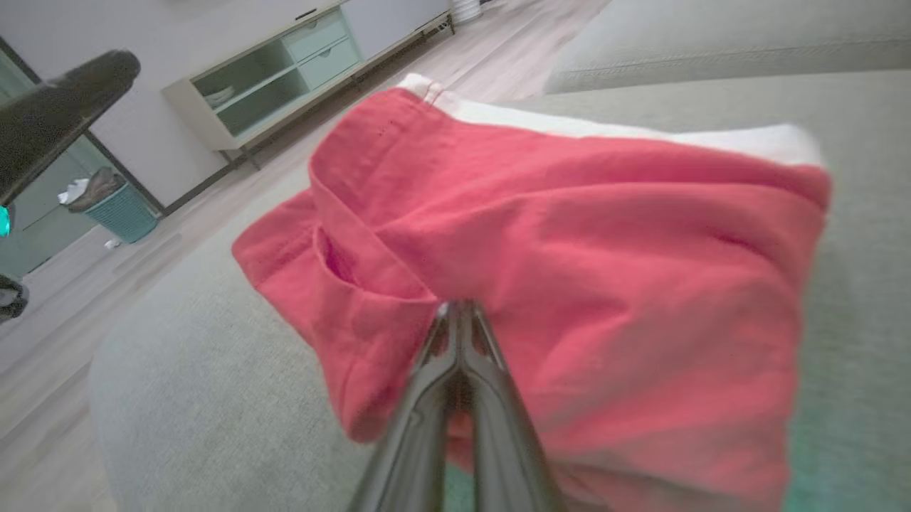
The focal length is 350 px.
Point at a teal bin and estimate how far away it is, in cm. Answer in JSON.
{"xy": [122, 214], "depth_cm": 168.6}
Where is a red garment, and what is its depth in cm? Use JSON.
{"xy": [624, 240], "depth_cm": 9.1}
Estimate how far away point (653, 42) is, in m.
0.421
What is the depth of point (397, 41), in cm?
234.6
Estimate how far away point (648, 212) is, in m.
0.090
